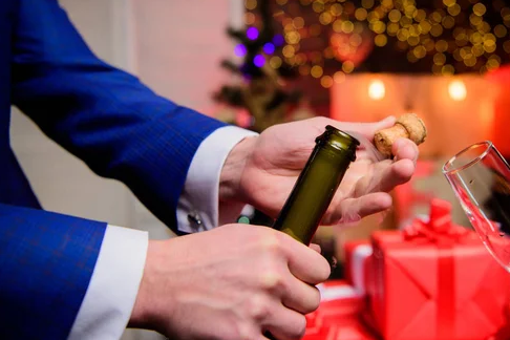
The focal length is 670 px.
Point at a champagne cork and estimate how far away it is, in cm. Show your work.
Position in the image: (400, 130)
Edge pixels: (375, 145), (423, 123)
Size in the image = sqrt((423 - 375)**2 + (145 - 123)**2) = 53 px
Physical size ~ 4.5 cm
Depth = focal length * physical size / size in the image = 670 * 4.5 / 53 = 56.9 cm
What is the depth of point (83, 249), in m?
0.479
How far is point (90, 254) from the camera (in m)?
0.478
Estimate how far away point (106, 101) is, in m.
0.747
